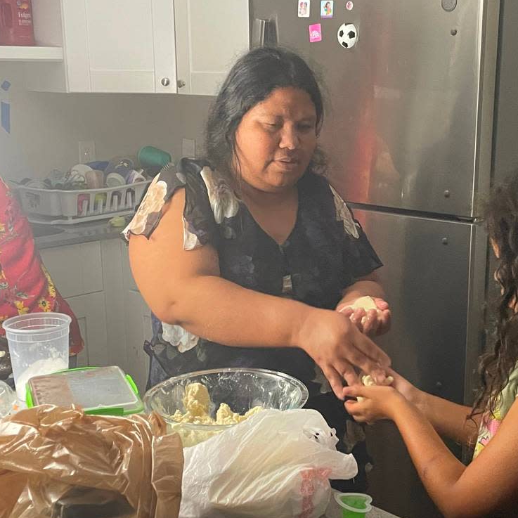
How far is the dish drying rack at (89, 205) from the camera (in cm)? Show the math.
Edges: (13, 191), (146, 188)
Actual size ≈ 38.6 cm
Apparent size = sqrt((146 - 13)^2 + (191 - 188)^2) = 133 px
Focal length ≈ 780 px
Distance from the camera = focal length * actual size / apparent size = 780 * 38.6 / 133 = 226.4 cm
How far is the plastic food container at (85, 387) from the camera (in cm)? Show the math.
Edges: (25, 390), (138, 391)
Actual size ≈ 12.8 cm
Apparent size = sqrt((138 - 25)^2 + (391 - 390)^2) = 113 px
Distance from the camera = focal length * actual size / apparent size = 780 * 12.8 / 113 = 88.4 cm
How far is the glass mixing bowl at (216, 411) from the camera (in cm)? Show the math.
Edges: (160, 419), (288, 375)
Actual size ≈ 19.5 cm
Apparent size = sqrt((288 - 160)^2 + (419 - 375)^2) = 135 px
Distance from the camera = focal length * actual size / apparent size = 780 * 19.5 / 135 = 112.7 cm
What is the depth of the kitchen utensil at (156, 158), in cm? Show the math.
Edges: (137, 155), (171, 158)
Actual size ≈ 11.0 cm
Apparent size = sqrt((171 - 137)^2 + (158 - 155)^2) = 34 px
Distance from the camera = focal length * actual size / apparent size = 780 * 11.0 / 34 = 252.4 cm
